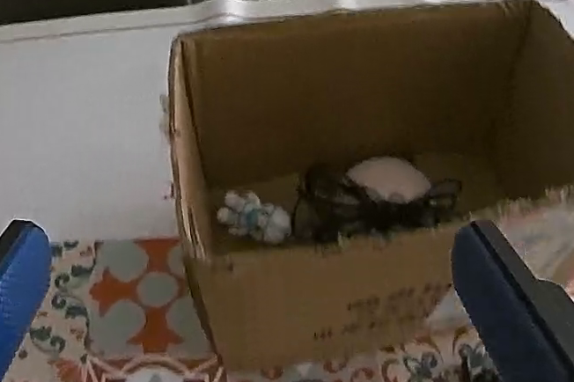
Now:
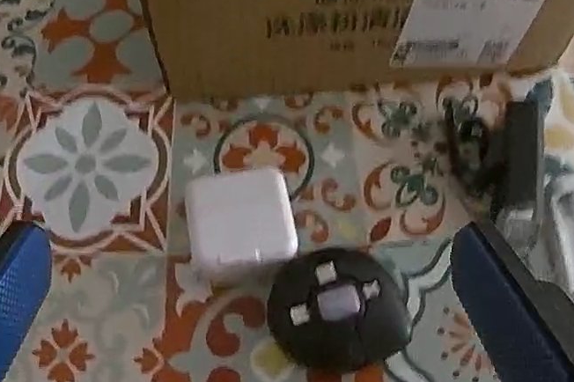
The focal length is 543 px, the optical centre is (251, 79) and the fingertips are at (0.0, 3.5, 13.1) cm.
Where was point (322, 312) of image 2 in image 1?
out of view
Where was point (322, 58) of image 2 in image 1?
[358, 340]
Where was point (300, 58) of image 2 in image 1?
[339, 344]
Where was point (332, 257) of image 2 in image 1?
out of view
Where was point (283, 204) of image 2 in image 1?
out of view
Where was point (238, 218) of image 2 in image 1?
out of view
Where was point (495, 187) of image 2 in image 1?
out of view
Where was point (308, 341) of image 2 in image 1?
out of view
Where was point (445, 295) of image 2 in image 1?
out of view
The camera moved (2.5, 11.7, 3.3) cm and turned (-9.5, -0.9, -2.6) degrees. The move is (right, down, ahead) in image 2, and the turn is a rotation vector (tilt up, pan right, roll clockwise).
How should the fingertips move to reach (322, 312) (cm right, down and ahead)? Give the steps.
Same point in image 1: out of view, so can't triangulate
Depth ~ 19.7 cm
Right of the camera ~ 2.8 cm
Down from the camera ~ 9.1 cm
Offset = (right, down, depth) - fingertips = (2.8, 9.1, 19.7) - (0.0, 3.5, 13.1) = (2.8, 5.6, 6.6) cm
Would the fingertips close on that exact spot? no
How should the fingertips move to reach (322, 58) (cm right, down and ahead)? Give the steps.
Same point in image 1: (358, 340)
Lens distortion: too large to triangulate
Depth ~ 27.3 cm
Right of the camera = (x - centre x) * depth / focal length = (322 - 251) * 27.3 / 543 = 3.6 cm
Down from the camera = (y - centre y) * depth / focal length = (58 - 79) * 27.3 / 543 = -1.1 cm
Offset = (right, down, depth) - fingertips = (3.6, -1.1, 27.3) - (0.0, 3.5, 13.1) = (3.6, -4.6, 14.2) cm
Would the fingertips close on that exact spot? no
